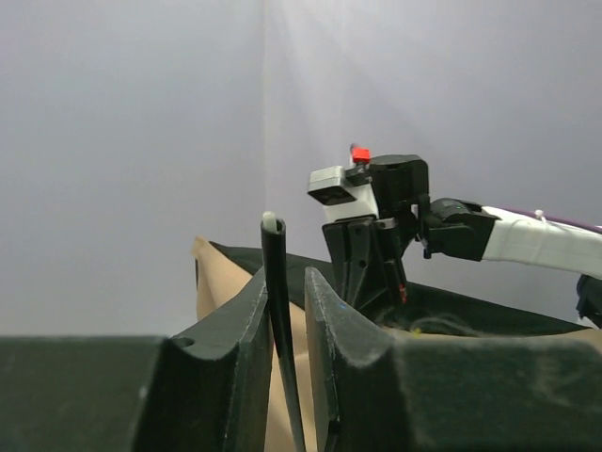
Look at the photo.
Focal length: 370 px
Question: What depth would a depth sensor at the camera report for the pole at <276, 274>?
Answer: around 10 cm

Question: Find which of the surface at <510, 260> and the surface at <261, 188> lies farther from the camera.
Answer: the surface at <261, 188>

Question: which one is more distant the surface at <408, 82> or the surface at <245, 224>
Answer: the surface at <245, 224>

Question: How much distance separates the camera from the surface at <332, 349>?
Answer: around 7 cm

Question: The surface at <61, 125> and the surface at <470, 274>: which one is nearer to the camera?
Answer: the surface at <61, 125>

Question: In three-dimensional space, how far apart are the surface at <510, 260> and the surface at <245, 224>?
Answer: around 74 cm

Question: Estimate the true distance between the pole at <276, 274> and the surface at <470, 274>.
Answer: around 87 cm

